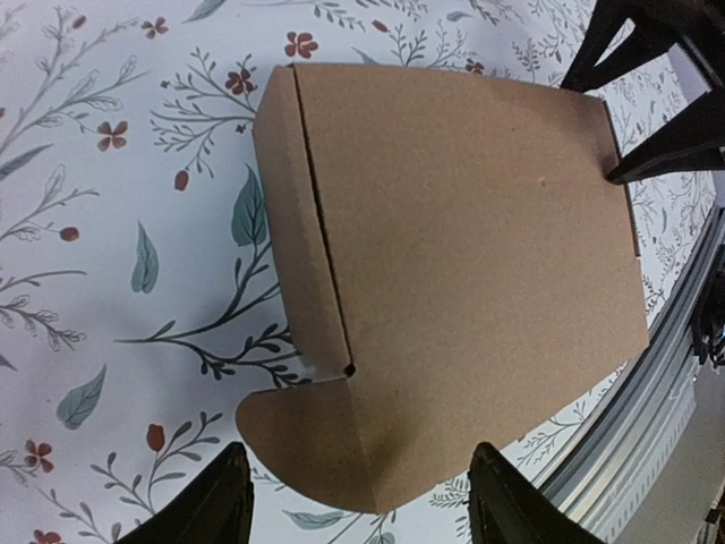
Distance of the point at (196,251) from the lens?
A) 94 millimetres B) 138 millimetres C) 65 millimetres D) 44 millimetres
B)

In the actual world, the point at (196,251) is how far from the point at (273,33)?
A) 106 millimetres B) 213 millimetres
A)

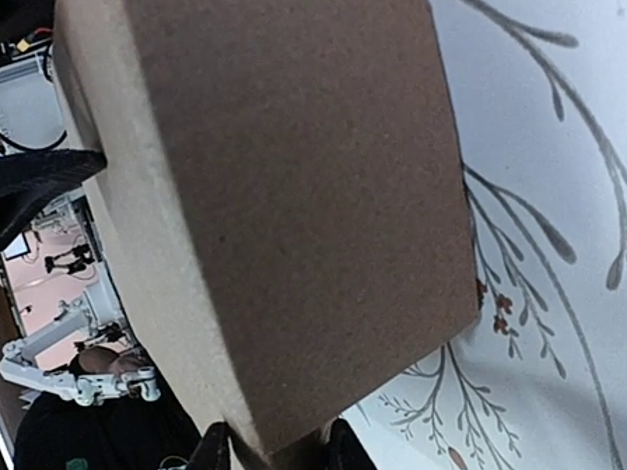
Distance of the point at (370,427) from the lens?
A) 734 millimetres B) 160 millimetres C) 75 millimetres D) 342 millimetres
B)

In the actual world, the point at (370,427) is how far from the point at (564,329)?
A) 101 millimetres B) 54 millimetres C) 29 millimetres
A)

